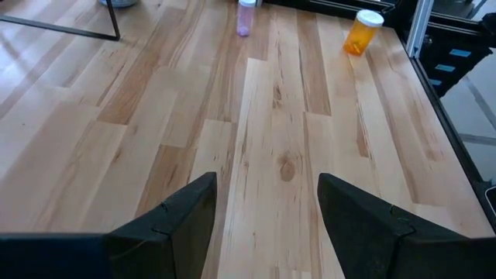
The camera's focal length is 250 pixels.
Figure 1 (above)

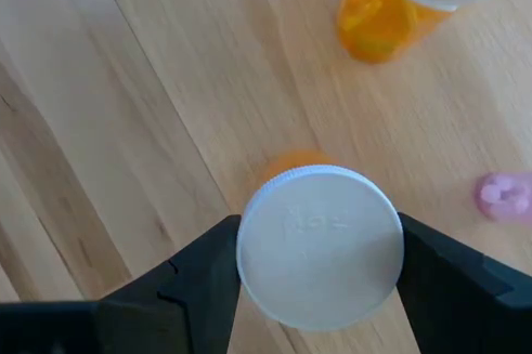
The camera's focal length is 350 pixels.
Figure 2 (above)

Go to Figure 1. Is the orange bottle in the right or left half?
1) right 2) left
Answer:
1
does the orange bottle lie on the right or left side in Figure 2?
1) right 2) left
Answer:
1
